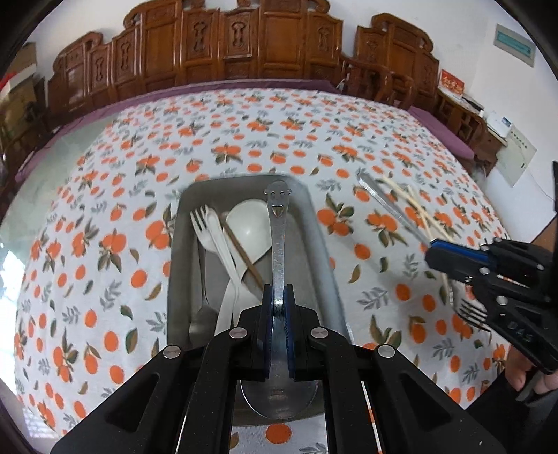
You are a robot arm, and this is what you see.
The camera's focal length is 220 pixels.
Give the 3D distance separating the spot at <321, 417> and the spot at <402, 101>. 1.009 m
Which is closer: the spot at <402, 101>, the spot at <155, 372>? the spot at <155, 372>
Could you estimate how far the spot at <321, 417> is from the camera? 0.132 m
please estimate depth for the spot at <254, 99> 0.473 m
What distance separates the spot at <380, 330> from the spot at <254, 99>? 0.562 m
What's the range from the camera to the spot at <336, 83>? 0.974 m
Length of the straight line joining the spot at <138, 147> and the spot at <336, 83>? 1.139 m
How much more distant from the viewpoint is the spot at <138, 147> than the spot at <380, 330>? 0.149 m
